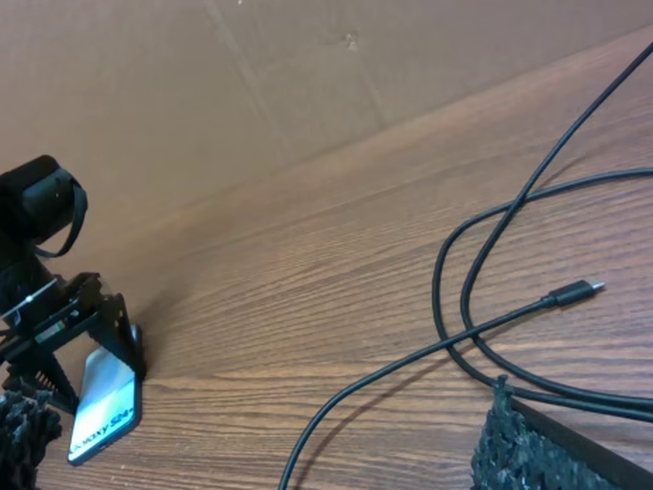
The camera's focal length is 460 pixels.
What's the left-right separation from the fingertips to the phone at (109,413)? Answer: 145 mm to the left
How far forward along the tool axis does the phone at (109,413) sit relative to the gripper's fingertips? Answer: 244 mm
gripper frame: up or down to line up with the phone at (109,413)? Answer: down
